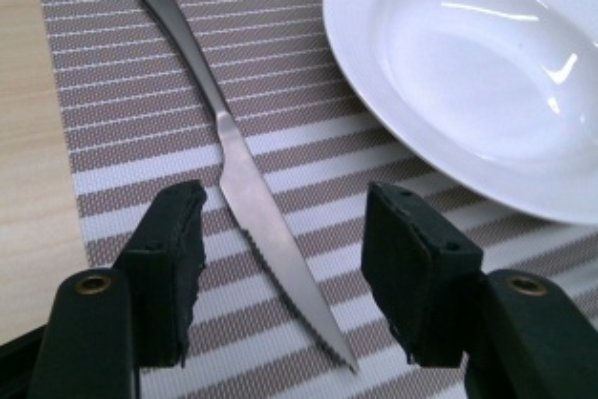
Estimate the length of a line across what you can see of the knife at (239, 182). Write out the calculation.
Real span: about 2.1 cm
Opposite edges: (222, 192), (261, 172)
Apparent span = sqrt((261 - 222)^2 + (192 - 172)^2) = 44 px
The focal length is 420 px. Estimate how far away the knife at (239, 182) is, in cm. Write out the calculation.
Distance = focal length * real span / apparent span = 420 * 2.1 / 44 = 20.0 cm
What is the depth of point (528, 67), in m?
0.261
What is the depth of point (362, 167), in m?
0.211
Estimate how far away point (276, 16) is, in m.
0.256
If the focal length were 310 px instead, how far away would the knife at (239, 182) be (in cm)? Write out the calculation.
Distance = focal length * real span / apparent span = 310 * 2.1 / 44 = 14.8 cm
